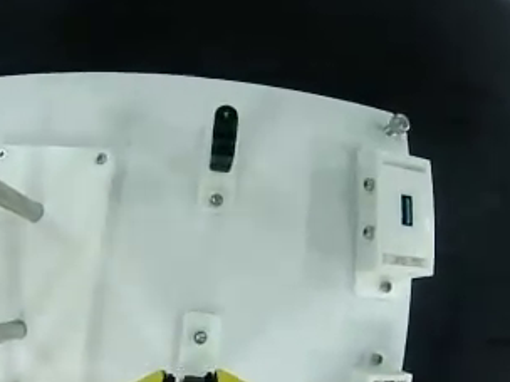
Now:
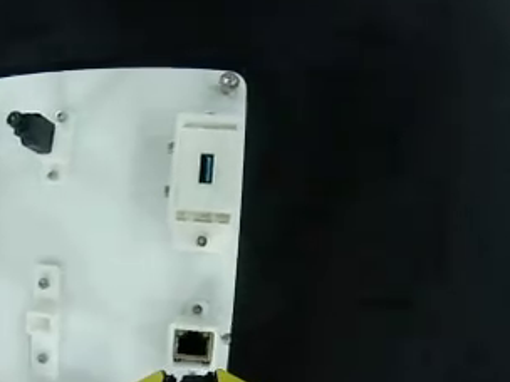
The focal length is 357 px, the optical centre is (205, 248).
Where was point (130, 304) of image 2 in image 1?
[305, 356]
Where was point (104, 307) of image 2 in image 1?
[276, 361]
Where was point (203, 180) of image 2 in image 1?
[405, 222]
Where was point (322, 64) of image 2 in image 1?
[454, 117]
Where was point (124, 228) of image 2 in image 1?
[303, 270]
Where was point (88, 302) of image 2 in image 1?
[255, 356]
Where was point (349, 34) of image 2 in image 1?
[467, 90]
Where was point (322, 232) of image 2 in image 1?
[465, 276]
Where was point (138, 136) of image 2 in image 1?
[313, 168]
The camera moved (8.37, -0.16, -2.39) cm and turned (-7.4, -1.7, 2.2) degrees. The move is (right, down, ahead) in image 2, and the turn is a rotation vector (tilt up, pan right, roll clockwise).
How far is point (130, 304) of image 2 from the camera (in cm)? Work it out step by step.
In image 1: (305, 356)
Lens distortion: too large to triangulate
Depth: about 16.7 cm
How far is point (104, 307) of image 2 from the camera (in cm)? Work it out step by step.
In image 1: (276, 361)
Lens distortion: too large to triangulate
Depth: about 16.7 cm
